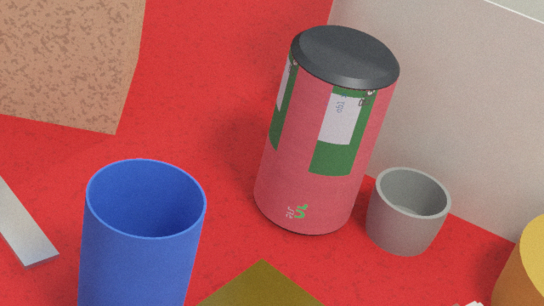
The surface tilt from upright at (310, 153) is 0 degrees.
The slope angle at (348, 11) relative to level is 90 degrees.
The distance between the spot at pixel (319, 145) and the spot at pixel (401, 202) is 0.107 m.
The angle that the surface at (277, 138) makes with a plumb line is 0 degrees.
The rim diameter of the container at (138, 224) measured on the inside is 0.055 m.
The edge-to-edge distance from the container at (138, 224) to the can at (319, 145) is 0.095 m.
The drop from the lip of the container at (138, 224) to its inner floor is 0.086 m.
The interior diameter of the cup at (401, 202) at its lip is 0.045 m.
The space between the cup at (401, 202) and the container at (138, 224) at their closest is 0.144 m.
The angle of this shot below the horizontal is 37 degrees.
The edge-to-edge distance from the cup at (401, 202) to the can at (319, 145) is 0.009 m.
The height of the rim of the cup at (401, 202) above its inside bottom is 0.030 m.
